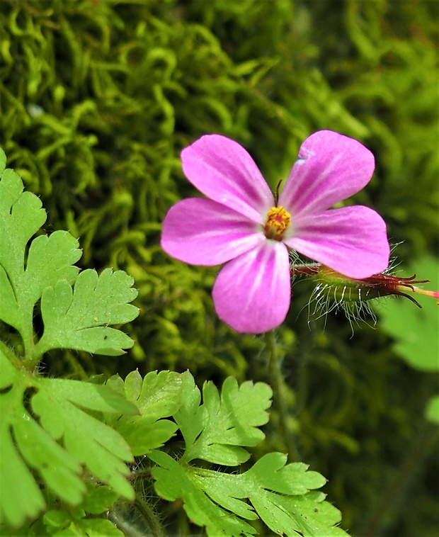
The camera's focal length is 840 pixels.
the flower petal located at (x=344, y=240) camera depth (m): 0.057
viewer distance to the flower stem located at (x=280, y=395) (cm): 6.7
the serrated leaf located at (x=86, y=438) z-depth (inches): 2.0
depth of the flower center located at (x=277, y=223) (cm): 6.1
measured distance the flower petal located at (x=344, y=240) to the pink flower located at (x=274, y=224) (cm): 0.6
